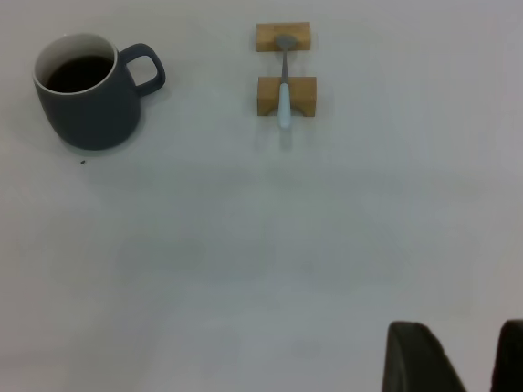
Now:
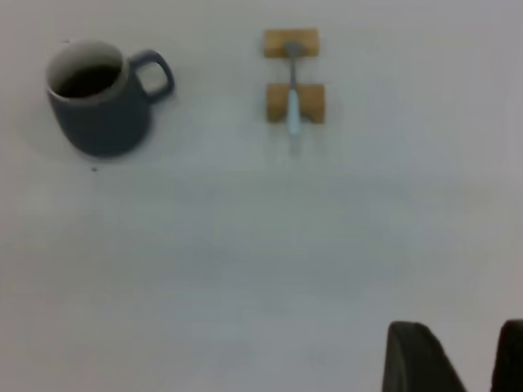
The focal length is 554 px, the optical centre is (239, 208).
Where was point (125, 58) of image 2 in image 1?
[116, 52]
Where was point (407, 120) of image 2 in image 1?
[398, 114]
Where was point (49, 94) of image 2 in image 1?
[38, 87]
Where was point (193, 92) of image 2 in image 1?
[183, 86]
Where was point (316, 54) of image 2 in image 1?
[308, 48]
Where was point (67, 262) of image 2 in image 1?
[56, 256]
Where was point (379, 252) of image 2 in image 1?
[369, 246]
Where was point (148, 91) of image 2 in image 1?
[138, 84]
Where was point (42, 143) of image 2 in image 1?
[31, 137]
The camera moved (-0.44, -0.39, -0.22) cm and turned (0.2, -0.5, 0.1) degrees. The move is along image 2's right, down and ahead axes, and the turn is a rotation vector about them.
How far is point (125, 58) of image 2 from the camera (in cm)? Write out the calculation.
Match in image 1: (116, 52)
Lens distortion: small
Without the rotation = (116, 52) rotated by (-0.2, 0.5, -0.1) degrees = (121, 55)
Disparity in x = 121 - 125 = -4 px, too small to triangulate
Depth ≈ 53.9 cm
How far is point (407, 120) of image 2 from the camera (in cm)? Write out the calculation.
Match in image 1: (398, 114)
Lens distortion: small
Without the rotation = (398, 114) rotated by (-0.2, 0.5, -0.1) degrees = (403, 115)
Disparity in y = 115 - 120 = -5 px, too small to triangulate
Depth ≈ 59.4 cm
